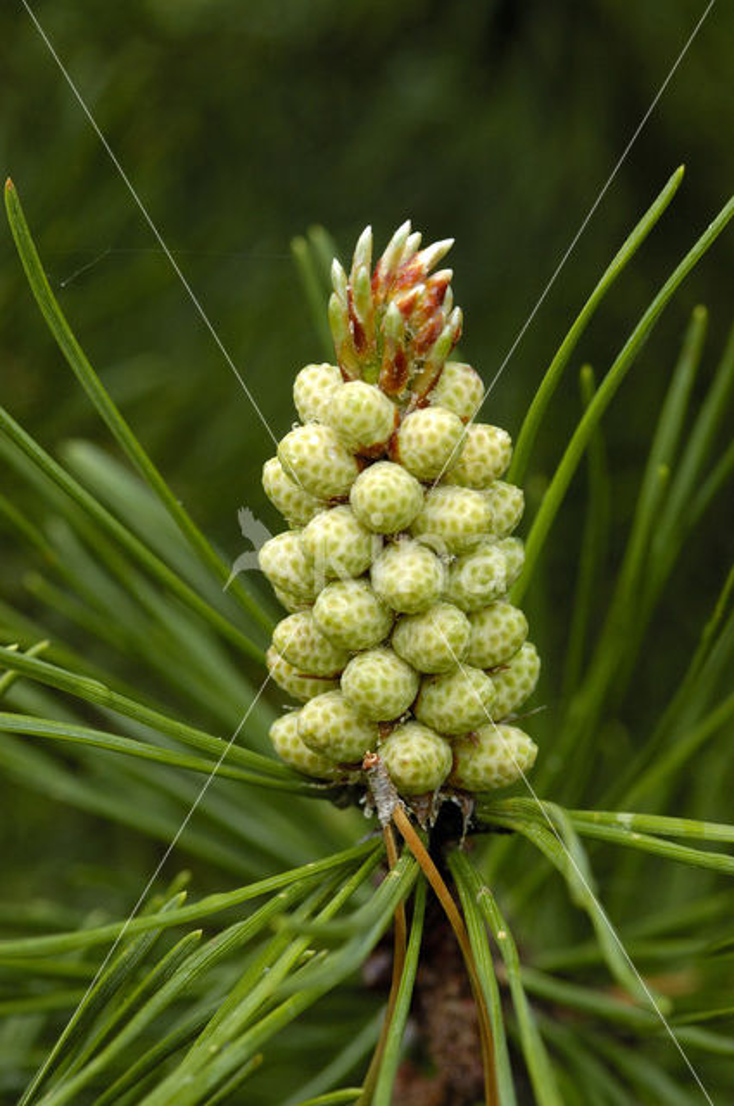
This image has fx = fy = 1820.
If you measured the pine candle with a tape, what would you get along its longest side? Approx. 4.4 cm.
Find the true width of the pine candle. Approx. 2.0 cm.
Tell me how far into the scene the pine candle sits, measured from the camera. Approx. 14.0 cm.
